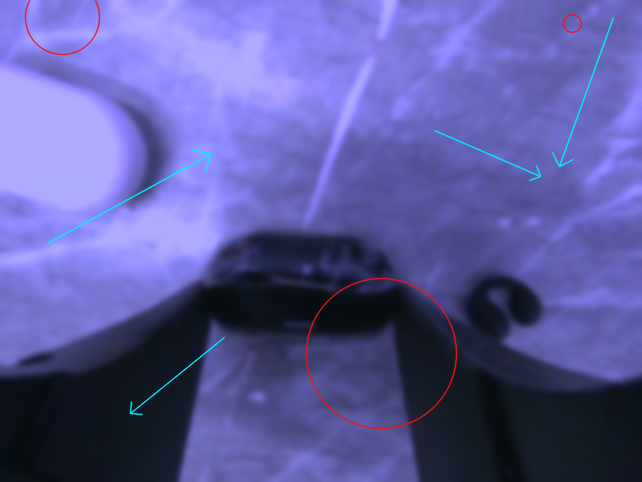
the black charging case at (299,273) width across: 3.7 cm.
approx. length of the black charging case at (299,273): 6.6 cm.
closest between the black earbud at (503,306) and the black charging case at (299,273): The black charging case.
